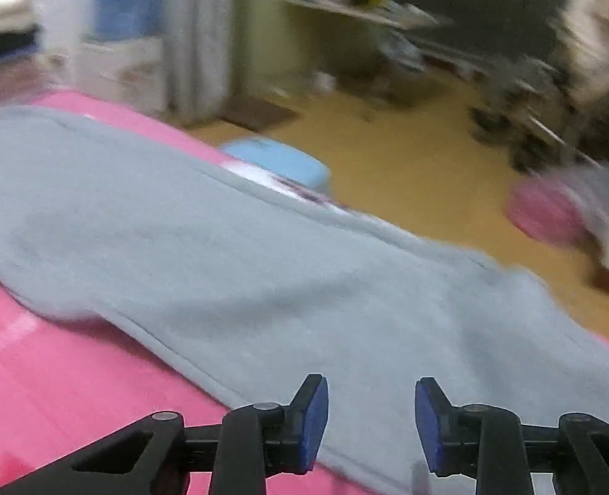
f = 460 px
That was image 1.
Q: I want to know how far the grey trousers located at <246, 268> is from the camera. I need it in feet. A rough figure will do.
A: Approximately 1 foot.
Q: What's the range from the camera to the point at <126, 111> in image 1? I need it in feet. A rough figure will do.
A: It's 2 feet away.
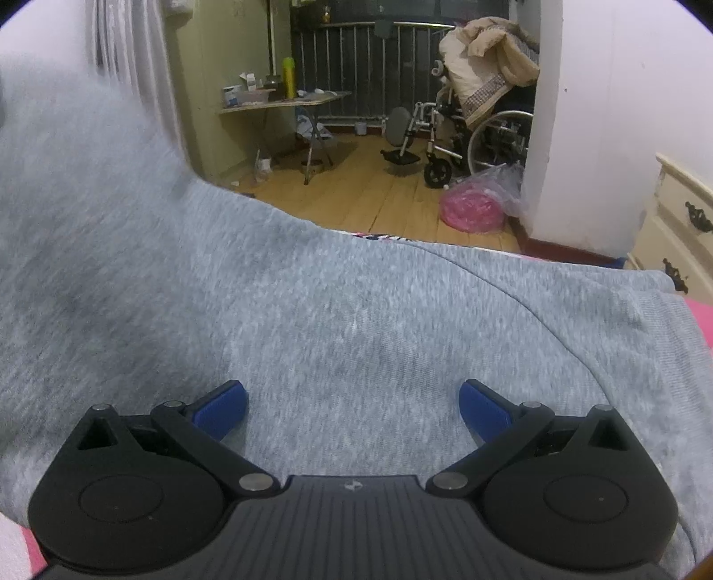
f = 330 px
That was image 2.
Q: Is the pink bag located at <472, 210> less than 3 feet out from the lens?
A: No.
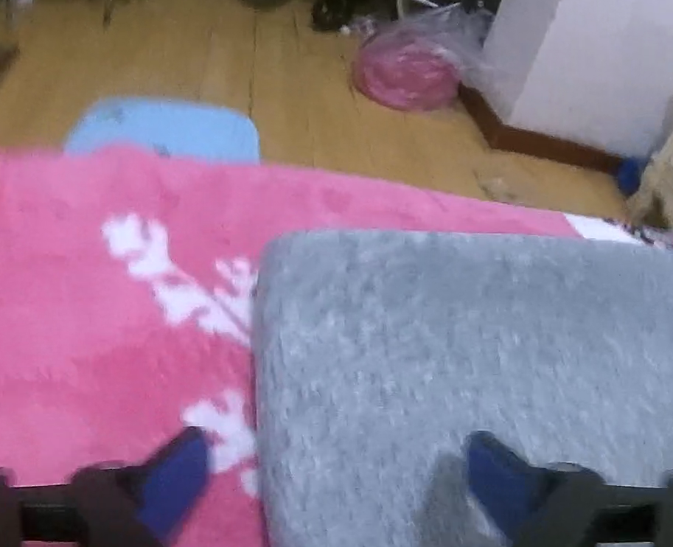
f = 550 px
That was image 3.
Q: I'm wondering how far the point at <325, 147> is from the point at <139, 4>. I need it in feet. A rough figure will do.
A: 3 feet
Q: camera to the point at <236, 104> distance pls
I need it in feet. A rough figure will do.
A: Approximately 4 feet.
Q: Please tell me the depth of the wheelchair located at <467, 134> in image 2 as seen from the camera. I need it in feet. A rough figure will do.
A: Roughly 4 feet.
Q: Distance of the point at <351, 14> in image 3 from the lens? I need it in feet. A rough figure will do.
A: The point at <351, 14> in image 3 sits about 5 feet away.
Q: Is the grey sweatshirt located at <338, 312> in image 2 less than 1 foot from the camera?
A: Yes.
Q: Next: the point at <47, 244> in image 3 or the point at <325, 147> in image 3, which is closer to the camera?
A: The nearer one is the point at <47, 244> in image 3.
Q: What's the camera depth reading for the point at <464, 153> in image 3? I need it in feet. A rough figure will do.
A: Maybe 4 feet.
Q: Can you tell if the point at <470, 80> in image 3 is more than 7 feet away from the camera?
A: No.
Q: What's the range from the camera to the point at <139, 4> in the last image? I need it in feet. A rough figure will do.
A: About 5 feet.
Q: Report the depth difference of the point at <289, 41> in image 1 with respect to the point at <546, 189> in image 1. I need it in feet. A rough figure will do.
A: Approximately 2 feet.
